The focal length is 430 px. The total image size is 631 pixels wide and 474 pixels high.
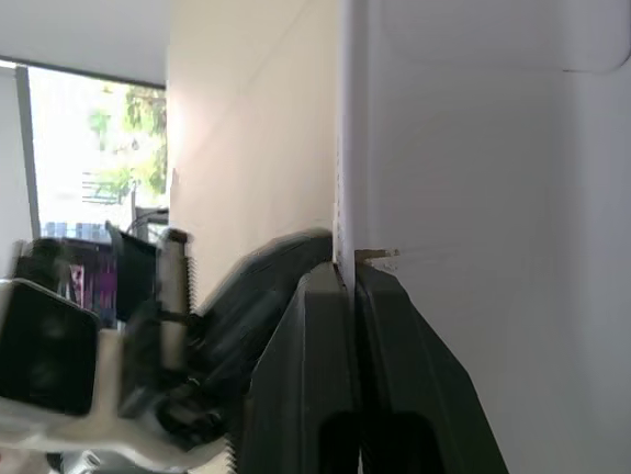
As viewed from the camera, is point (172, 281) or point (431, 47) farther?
point (172, 281)

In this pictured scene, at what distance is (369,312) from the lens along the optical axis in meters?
0.072

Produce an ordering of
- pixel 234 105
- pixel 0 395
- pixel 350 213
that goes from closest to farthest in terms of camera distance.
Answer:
pixel 350 213, pixel 0 395, pixel 234 105

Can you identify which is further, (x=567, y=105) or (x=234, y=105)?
(x=234, y=105)

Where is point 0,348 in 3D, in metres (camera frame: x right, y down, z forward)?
(-0.095, 0.034, 0.127)

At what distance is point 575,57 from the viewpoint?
13.4 cm

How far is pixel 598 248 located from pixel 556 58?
0.059 meters

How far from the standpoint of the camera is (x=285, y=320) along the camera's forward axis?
74mm

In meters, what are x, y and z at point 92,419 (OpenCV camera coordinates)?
(-0.077, 0.064, 0.147)

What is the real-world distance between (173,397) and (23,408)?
45mm

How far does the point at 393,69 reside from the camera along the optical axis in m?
0.108

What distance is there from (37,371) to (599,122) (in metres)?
0.193

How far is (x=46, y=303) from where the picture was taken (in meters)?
0.145

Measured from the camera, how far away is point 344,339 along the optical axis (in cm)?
6.6

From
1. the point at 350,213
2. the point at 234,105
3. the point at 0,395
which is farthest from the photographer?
the point at 234,105

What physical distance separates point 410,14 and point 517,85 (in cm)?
4.1

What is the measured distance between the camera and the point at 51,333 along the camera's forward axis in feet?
0.467

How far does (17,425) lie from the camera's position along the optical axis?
5.39 inches

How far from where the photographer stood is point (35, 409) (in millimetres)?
132

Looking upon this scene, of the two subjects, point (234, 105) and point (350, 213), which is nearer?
point (350, 213)

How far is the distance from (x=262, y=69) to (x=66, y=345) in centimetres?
31.1

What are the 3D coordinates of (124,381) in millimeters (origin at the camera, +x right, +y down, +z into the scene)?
(-67, 51, 150)
